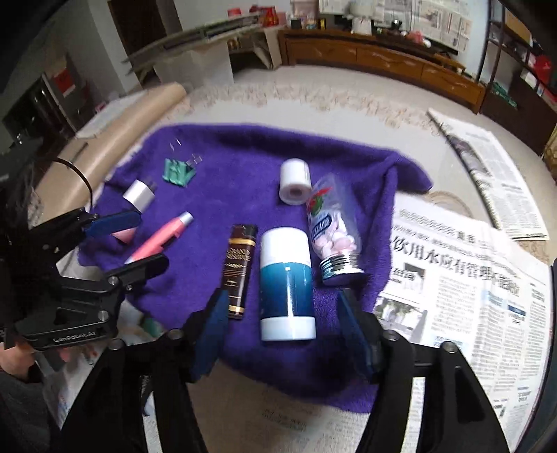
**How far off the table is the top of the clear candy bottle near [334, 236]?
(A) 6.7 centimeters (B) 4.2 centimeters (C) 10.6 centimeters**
(B)

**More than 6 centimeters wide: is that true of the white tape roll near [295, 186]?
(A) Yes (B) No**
(B)

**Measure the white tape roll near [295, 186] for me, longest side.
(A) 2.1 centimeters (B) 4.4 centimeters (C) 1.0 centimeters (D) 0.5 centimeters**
(B)

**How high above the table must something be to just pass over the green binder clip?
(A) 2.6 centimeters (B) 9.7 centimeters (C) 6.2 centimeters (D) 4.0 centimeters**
(A)

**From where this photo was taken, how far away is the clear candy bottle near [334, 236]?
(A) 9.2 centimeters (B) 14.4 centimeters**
(B)

